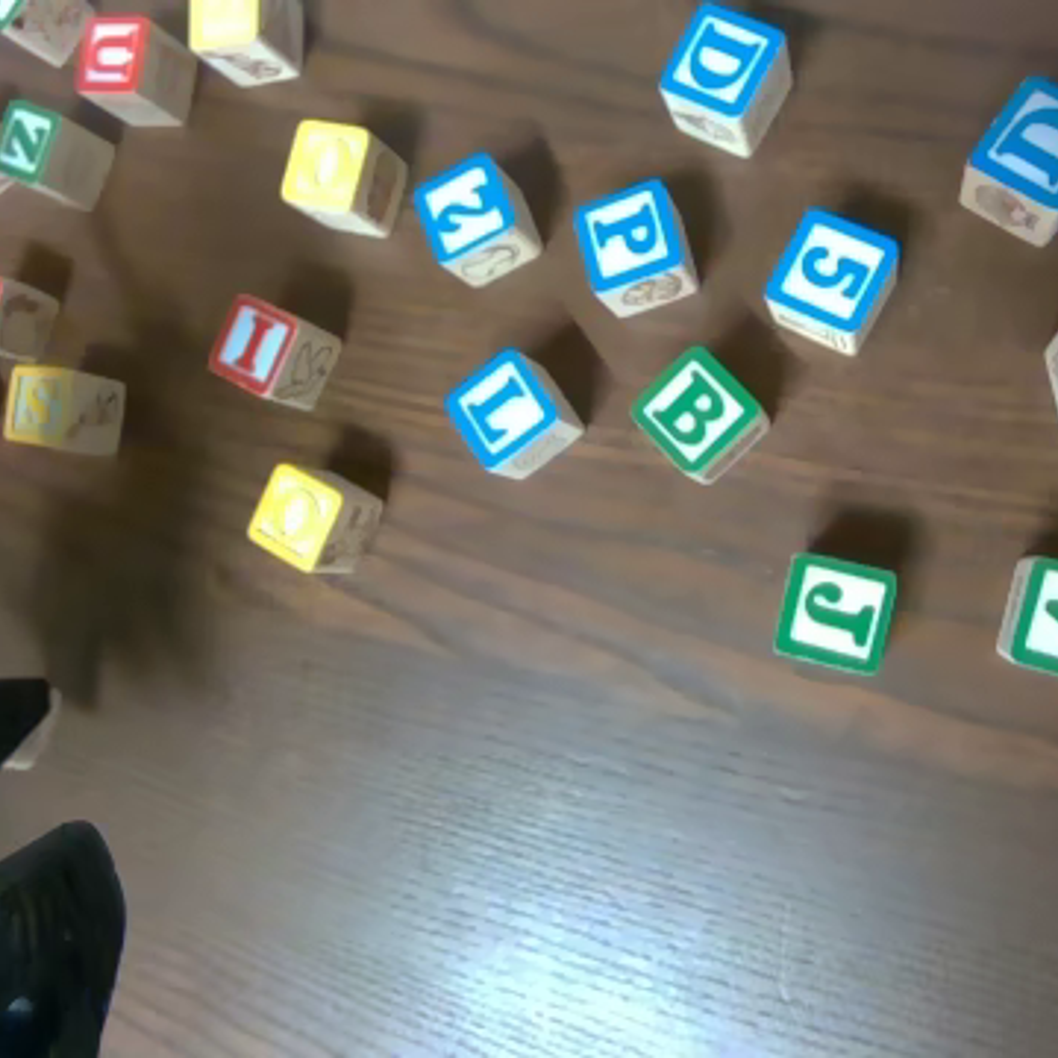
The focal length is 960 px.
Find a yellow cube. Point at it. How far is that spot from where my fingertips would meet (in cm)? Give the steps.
Where the fingertips would meet: at (567, 874), depth ≈ 9.5 cm
Yellow cube: at (315, 515), depth ≈ 32.8 cm
Forward = object depth - fingertip depth = 32.8 - 9.5 = 23.3 cm
Right of the fingertips ≈ -8.7 cm
Down from the fingertips ≈ -3.8 cm
Straight-line distance = sqrt(forward^2 + right^2 + down^2) = sqrt(23.3^2 + (-8.7)^2 + (-3.8)^2) = 25.2 cm
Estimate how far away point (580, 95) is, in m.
0.340
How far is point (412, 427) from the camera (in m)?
0.353
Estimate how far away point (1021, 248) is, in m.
0.292
